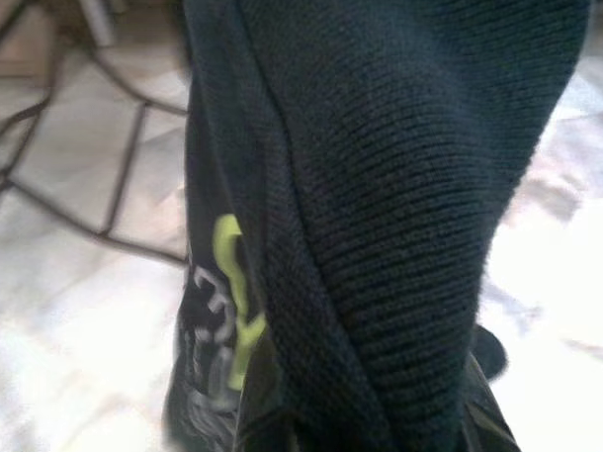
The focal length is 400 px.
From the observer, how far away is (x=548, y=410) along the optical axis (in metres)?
0.77

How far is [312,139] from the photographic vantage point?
0.06 metres

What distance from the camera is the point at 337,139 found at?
6.0 centimetres

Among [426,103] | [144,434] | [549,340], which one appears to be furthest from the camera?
[549,340]

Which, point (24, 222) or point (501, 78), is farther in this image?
point (24, 222)

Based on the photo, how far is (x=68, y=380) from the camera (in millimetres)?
707

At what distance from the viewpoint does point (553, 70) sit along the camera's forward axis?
0.225ft

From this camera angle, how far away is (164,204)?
92.9 cm

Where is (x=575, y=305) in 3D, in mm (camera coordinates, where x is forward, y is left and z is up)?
(918, -634, -183)

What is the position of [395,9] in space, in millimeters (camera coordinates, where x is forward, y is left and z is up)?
(69, -16, 37)

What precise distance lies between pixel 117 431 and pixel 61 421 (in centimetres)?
9.4

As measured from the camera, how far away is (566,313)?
0.90 metres

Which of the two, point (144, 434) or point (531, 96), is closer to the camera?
point (531, 96)

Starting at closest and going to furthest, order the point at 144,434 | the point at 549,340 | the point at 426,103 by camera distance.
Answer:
the point at 426,103 → the point at 144,434 → the point at 549,340

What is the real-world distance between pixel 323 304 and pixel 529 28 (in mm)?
58

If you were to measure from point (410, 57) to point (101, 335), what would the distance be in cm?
83.2

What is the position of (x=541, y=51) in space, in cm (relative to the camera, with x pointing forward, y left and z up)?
(6.8, -4.1, 3.0)

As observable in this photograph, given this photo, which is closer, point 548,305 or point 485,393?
point 485,393

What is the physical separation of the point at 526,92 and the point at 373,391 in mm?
55

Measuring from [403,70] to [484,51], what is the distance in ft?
0.06

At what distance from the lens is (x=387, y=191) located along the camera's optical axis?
0.06 m

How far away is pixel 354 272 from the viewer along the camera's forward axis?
0.184 ft
